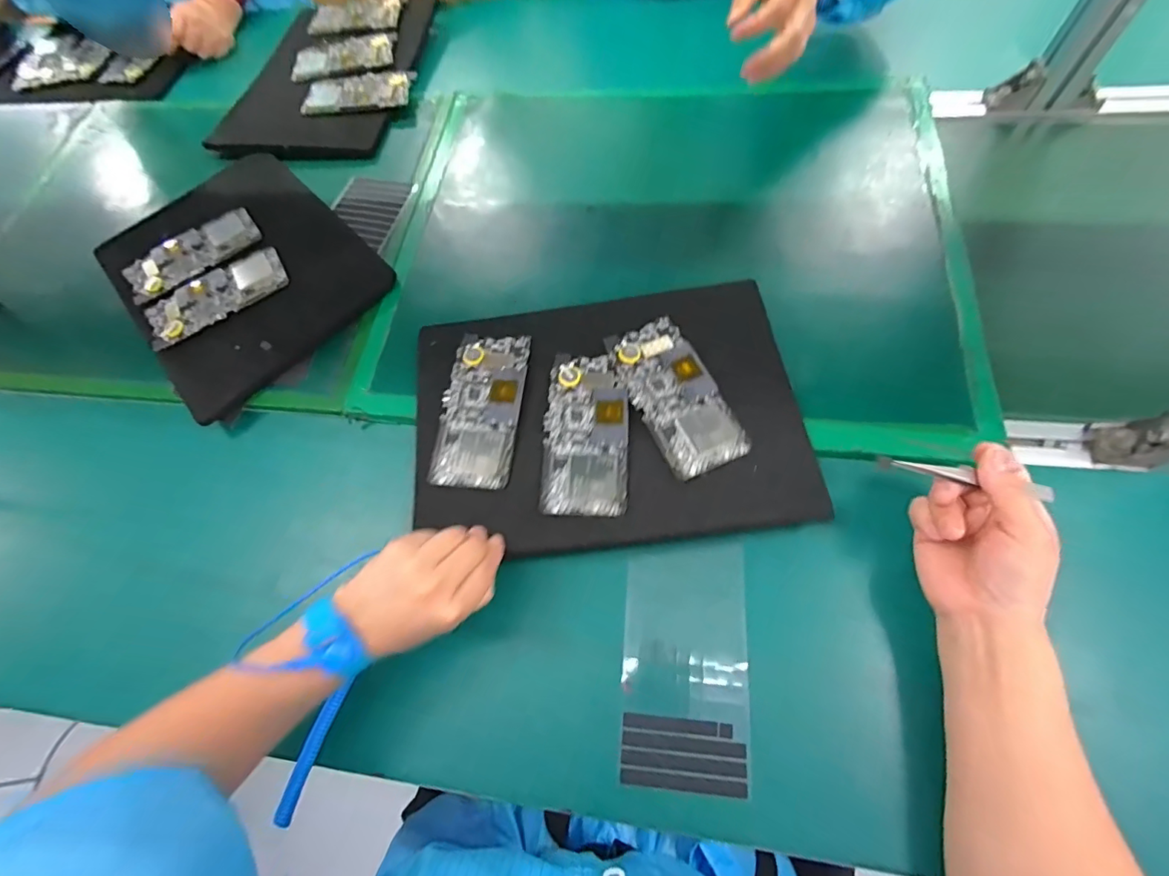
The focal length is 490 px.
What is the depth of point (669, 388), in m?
0.442
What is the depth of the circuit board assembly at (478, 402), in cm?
46.4
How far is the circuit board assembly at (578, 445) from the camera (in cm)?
44.2
